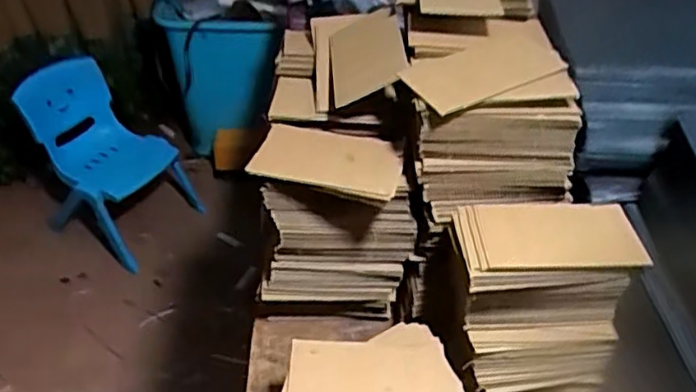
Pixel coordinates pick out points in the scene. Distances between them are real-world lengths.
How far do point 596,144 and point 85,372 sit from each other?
4.672ft

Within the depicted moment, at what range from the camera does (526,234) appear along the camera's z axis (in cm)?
62.1

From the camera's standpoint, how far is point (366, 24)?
72.5 centimetres

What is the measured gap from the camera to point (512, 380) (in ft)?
1.989

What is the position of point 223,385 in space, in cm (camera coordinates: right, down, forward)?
(-31.0, 47.1, 160.0)

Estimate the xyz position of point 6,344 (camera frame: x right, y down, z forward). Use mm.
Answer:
(-855, 371, 1610)

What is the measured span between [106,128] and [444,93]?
1616mm

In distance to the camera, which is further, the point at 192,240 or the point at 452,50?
the point at 192,240

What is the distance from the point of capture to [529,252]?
0.627 meters

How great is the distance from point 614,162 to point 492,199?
0.113 metres

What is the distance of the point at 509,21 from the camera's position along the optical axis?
0.641 m

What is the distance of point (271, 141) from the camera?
0.646 m

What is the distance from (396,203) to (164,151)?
144.3cm

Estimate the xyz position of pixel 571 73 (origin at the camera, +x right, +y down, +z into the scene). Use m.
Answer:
(0.198, -0.108, 0.570)

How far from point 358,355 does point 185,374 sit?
3.805 ft

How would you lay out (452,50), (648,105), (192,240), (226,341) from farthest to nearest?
(192,240) > (226,341) > (452,50) > (648,105)

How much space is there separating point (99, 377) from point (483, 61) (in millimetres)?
1335

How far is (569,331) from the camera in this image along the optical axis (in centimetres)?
58.9

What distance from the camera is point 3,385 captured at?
154.3cm

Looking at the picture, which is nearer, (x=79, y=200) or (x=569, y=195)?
(x=569, y=195)

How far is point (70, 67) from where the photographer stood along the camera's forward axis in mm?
1812

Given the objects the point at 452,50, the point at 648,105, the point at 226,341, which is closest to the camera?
the point at 648,105
